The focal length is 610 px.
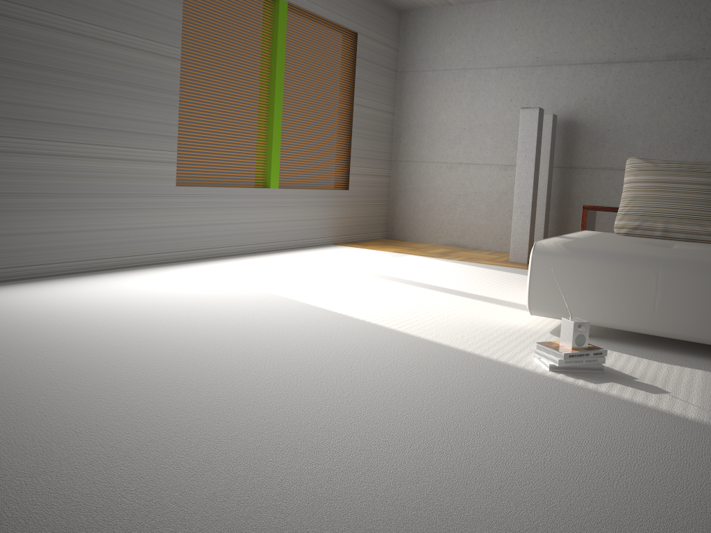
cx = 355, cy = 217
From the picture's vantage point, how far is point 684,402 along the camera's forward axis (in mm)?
2490

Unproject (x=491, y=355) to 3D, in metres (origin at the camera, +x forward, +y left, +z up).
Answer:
(3.01, -0.67, -0.68)

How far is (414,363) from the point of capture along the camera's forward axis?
111 inches

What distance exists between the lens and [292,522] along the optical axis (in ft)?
4.83

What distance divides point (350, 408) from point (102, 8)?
3.71 m

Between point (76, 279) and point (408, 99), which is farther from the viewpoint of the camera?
point (408, 99)

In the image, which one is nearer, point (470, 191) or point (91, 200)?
point (91, 200)

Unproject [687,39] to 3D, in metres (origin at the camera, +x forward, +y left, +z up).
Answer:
(6.63, -3.59, 1.92)

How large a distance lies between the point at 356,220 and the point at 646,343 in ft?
15.6

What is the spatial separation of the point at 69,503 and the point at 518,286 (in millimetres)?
4158

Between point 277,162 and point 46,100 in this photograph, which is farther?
point 277,162

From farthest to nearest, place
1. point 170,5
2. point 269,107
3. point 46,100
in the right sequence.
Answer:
1. point 269,107
2. point 170,5
3. point 46,100

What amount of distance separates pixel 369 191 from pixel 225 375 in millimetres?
5731

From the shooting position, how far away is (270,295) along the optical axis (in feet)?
13.6

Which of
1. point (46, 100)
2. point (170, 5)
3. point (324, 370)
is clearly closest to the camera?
point (324, 370)

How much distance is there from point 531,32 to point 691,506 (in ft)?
22.0

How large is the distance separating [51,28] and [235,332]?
261 cm

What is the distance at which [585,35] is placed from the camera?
7174 millimetres

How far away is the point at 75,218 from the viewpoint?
177 inches

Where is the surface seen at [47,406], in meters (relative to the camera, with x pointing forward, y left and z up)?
(2.08, 1.04, -0.64)

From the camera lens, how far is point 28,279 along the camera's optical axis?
166 inches

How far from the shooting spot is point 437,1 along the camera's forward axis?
25.8 feet

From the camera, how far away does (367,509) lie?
1.55 meters
